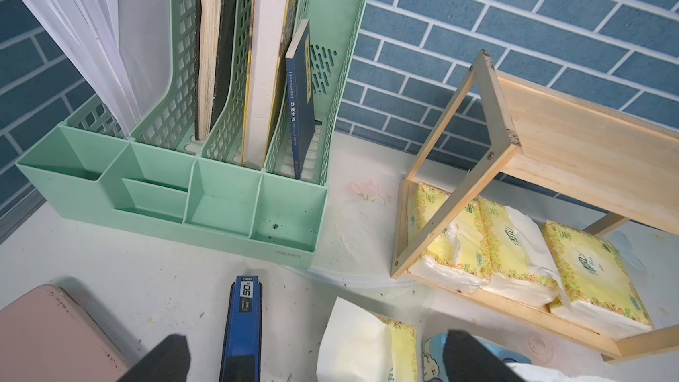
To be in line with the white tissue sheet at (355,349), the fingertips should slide 1.6 inches to the right.
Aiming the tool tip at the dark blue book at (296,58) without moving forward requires 0.9 inches to the left and 2.6 inches up.
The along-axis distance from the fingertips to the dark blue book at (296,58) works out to 11.9 inches.
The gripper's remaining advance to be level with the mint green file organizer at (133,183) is 8.9 inches.
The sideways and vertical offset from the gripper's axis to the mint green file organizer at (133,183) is 8.6 inches to the left and 2.3 inches down.
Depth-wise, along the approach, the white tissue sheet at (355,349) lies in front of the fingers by 4.3 inches.
